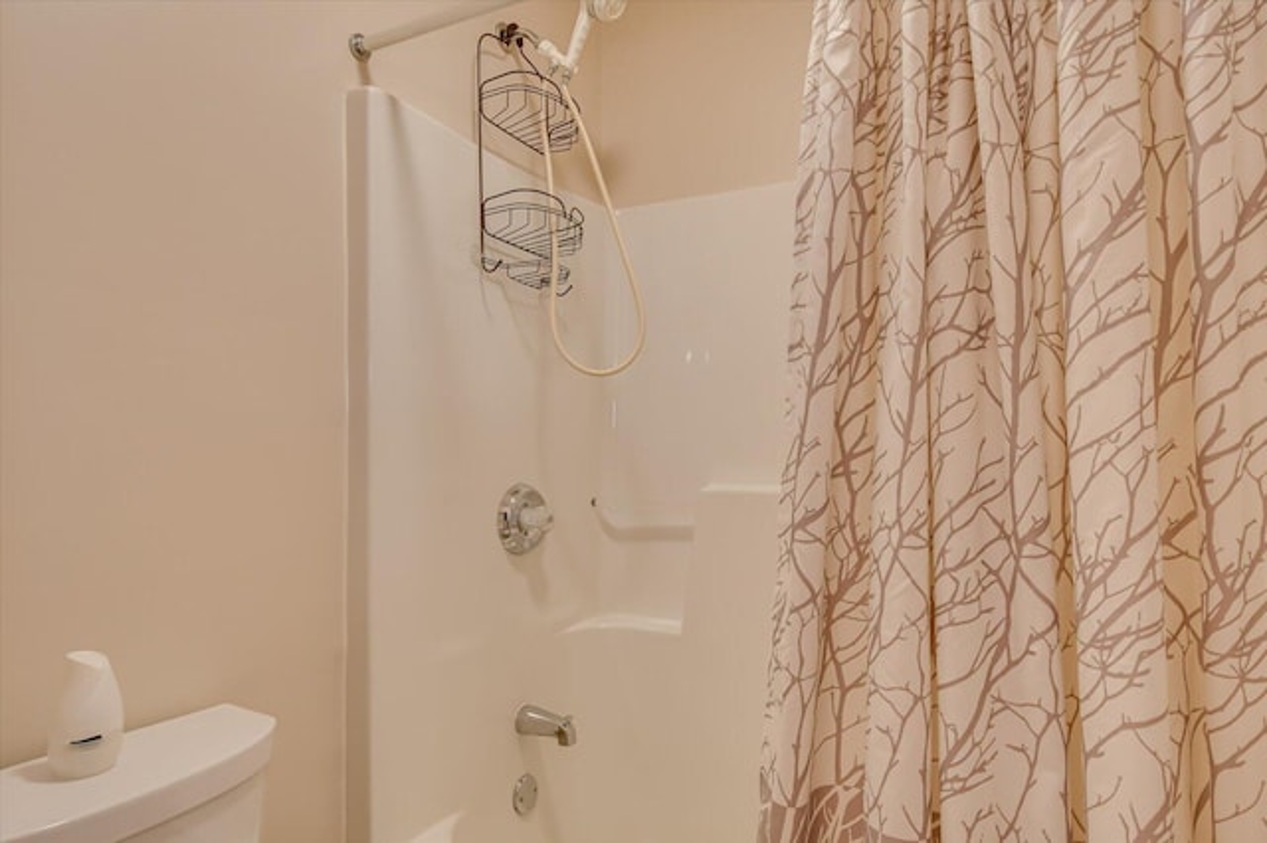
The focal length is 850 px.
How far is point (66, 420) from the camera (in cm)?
119.1
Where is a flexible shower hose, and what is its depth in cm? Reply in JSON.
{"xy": [616, 228], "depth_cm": 175.2}
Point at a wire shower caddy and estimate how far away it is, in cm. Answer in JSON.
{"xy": [523, 204], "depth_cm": 196.5}
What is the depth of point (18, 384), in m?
1.15
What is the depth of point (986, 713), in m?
1.09
